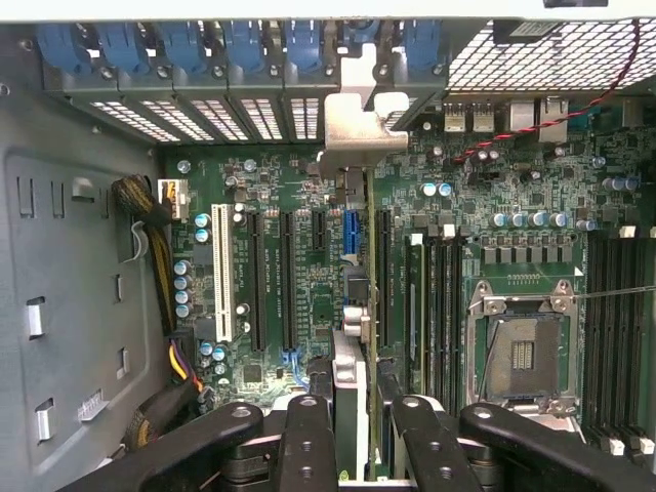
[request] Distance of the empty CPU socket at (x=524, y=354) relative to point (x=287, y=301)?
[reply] Approx. 16.4 centimeters
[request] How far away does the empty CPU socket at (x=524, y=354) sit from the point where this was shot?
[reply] Approx. 27.2 centimeters
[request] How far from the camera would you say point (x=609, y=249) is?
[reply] Approx. 26.5 centimeters
